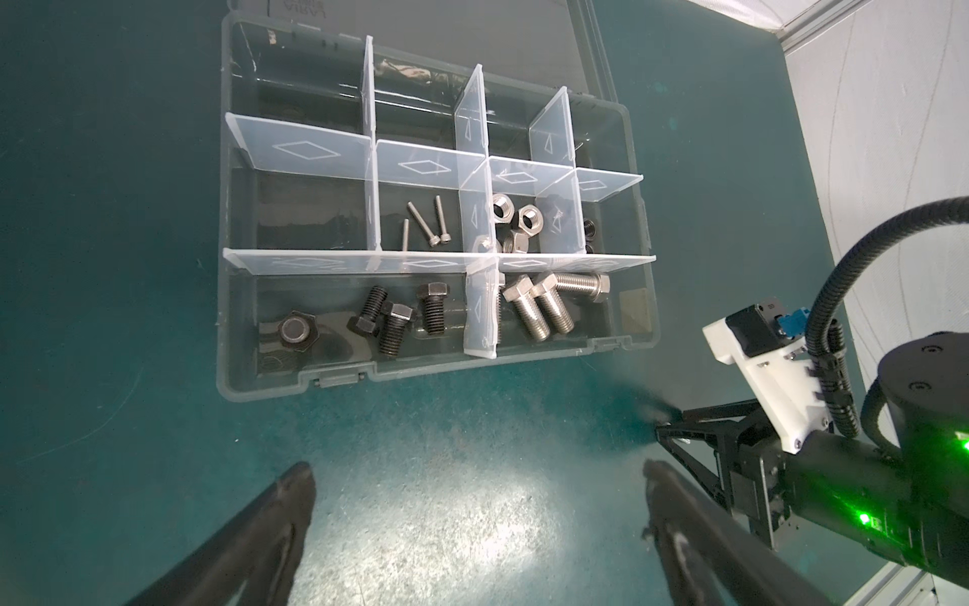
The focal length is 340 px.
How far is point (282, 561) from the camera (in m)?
0.082
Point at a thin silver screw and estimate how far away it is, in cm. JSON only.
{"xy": [445, 236], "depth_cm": 26.0}
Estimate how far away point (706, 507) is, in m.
0.080
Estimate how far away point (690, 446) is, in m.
0.324
